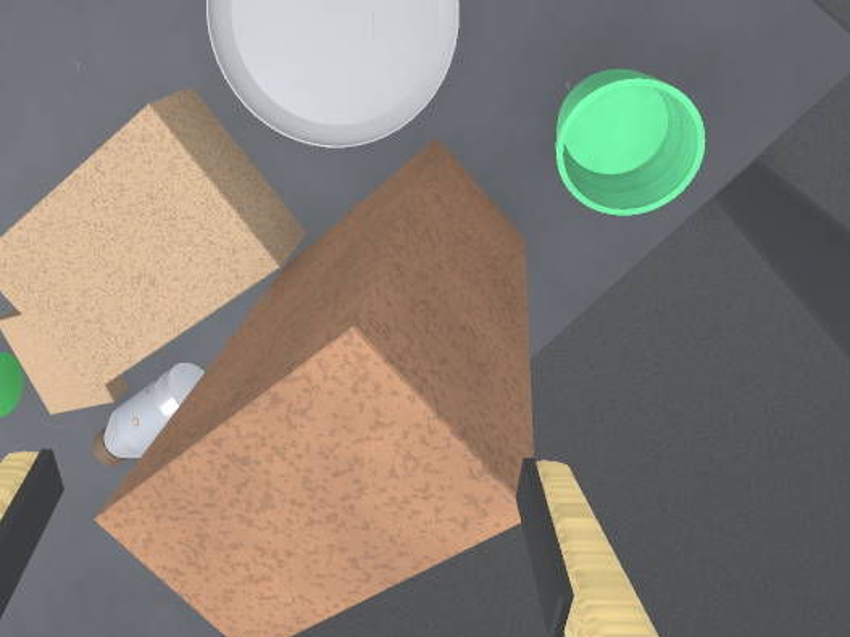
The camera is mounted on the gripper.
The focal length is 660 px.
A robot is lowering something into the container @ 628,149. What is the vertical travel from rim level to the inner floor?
51 millimeters
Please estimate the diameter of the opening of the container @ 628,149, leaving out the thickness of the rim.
60 millimeters
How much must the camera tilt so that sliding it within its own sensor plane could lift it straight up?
60 deg
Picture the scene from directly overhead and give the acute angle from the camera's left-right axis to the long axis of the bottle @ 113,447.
38 deg
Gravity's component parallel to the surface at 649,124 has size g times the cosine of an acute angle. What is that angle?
90 deg
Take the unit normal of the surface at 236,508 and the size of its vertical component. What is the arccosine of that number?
0 deg
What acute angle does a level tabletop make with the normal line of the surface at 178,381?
0 deg
